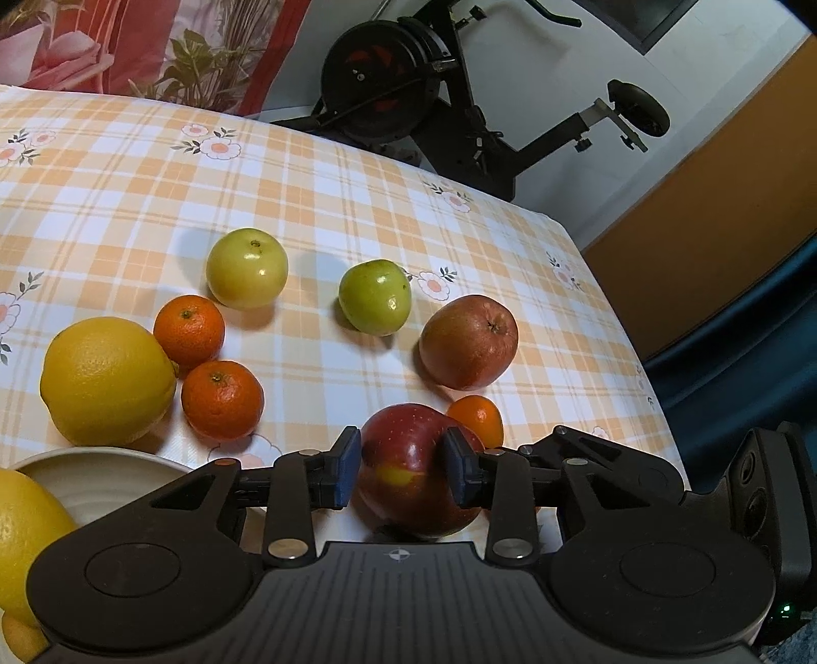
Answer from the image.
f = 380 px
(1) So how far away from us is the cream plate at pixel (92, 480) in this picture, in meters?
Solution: 0.113 meters
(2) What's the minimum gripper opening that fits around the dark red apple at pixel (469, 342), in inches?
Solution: 2.6 inches
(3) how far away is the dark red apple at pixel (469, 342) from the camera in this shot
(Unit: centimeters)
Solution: 22.8 centimeters
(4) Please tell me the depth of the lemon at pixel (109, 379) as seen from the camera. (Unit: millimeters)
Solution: 114 millimeters
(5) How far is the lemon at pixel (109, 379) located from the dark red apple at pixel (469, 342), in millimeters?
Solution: 191 millimeters
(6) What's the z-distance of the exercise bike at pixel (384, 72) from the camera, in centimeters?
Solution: 102.9 centimeters
